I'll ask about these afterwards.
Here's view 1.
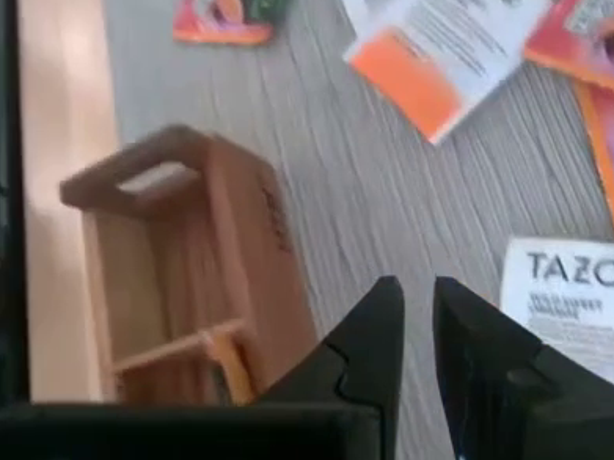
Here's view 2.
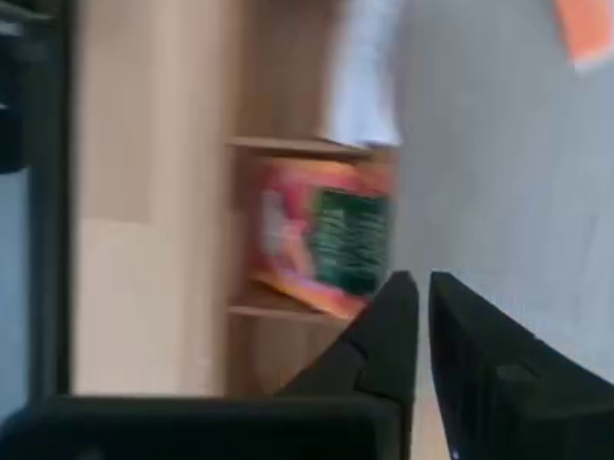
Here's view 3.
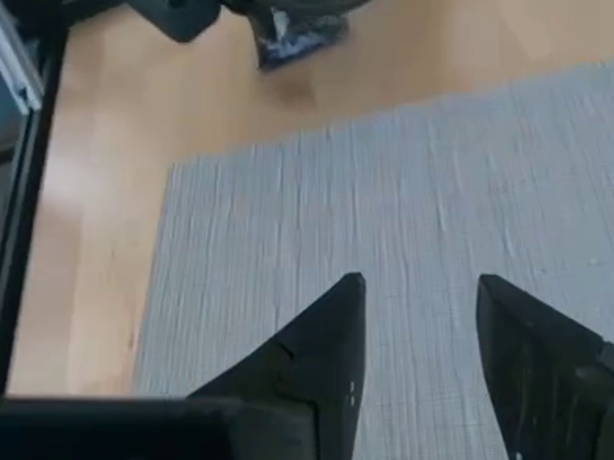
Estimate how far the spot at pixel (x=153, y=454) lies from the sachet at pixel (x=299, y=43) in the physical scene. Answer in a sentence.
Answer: The real-world distance between the sachet at pixel (x=299, y=43) and the spot at pixel (x=153, y=454) is approximately 384 millimetres.
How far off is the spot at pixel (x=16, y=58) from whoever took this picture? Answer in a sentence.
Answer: The depth of the spot at pixel (x=16, y=58) is 472 millimetres.
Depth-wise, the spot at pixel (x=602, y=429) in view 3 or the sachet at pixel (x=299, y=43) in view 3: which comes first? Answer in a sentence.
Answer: Comparing how far the spot at pixel (x=602, y=429) in view 3 and the sachet at pixel (x=299, y=43) in view 3 are from the camera, the nearer is the spot at pixel (x=602, y=429) in view 3.
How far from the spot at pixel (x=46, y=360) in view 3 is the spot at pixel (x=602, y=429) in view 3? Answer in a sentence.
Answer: A string stretched from the spot at pixel (x=602, y=429) in view 3 to the spot at pixel (x=46, y=360) in view 3 would measure 349 millimetres.
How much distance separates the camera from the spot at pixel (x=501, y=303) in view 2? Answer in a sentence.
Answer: The spot at pixel (x=501, y=303) in view 2 sits 255 millimetres from the camera.
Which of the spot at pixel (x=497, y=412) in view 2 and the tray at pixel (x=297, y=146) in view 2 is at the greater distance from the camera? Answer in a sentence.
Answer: For the spot at pixel (x=497, y=412) in view 2 versus the tray at pixel (x=297, y=146) in view 2, the deeper object is the tray at pixel (x=297, y=146) in view 2.
